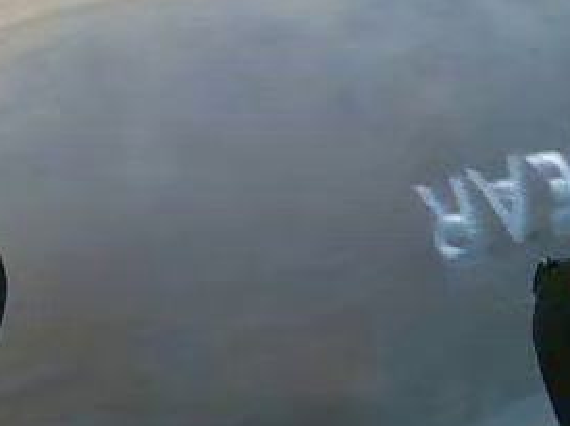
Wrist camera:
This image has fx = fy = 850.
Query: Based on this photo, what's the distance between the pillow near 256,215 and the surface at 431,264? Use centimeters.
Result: Approximately 4.7 cm
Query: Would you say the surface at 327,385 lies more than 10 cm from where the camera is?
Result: Yes
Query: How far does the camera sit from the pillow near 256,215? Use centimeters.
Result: Approximately 21.2 cm
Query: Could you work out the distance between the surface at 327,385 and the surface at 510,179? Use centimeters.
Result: Approximately 7.7 cm
